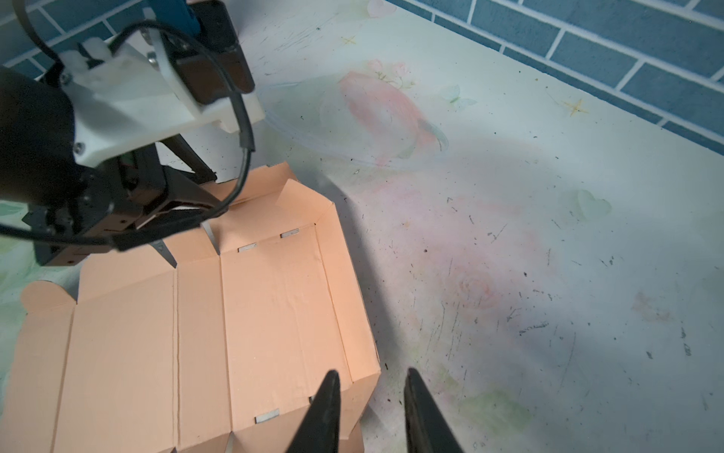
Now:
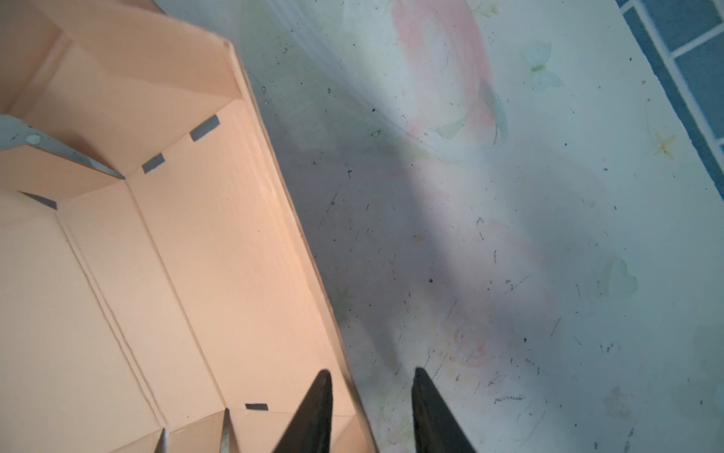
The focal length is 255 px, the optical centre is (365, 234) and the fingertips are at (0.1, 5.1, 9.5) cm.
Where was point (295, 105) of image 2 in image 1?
[303, 173]
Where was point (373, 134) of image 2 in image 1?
[355, 172]
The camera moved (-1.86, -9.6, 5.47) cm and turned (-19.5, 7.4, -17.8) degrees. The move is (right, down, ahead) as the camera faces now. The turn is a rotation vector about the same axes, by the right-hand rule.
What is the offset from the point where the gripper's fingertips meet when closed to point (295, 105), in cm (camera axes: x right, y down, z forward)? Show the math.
Same point in image 1: (303, 173)
Lens distortion: small
With the camera's turn undone = (303, 173) rotated by (19.5, -7.4, 17.8) degrees = (295, 38)
Shift in y = 38 - 105 = -67 px
Pixels from centre = 38 - 234 = -196 px
Depth = (focal length * move down - pixels from centre * move ahead) / shift = (255 * (-9.6) - (-196) * 5.47) / (-67) = (-2448 - (-1072.12)) / (-67) = -1375.88 / (-67) = 20.5 cm
Right of the camera ≈ -5.7 cm
Down from the camera ≈ -9.7 cm
Offset = (right, down, depth) - fingertips = (-5.7, -9.7, 20.5) - (0.1, 5.1, 9.5) = (-5.8, -14.8, 11.0) cm
Between the fingers? no
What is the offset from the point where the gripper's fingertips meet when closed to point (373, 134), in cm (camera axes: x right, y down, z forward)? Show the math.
Same point in image 1: (355, 172)
Lens distortion: small
With the camera's turn undone = (355, 172) rotated by (19.5, -7.4, 17.8) degrees = (356, 62)
Shift in y = 62 - 134 = -72 px
Pixels from centre = 62 - 234 = -172 px
Depth = (focal length * move down - pixels from centre * move ahead) / shift = (255 * (-9.6) - (-172) * 5.47) / (-72) = (-2448 - (-940.84)) / (-72) = -1507.16 / (-72) = 20.9 cm
Right of the camera ≈ 0.7 cm
Down from the camera ≈ -7.7 cm
Offset = (right, down, depth) - fingertips = (0.7, -7.7, 20.9) - (0.1, 5.1, 9.5) = (0.6, -12.8, 11.4) cm
Between the fingers? no
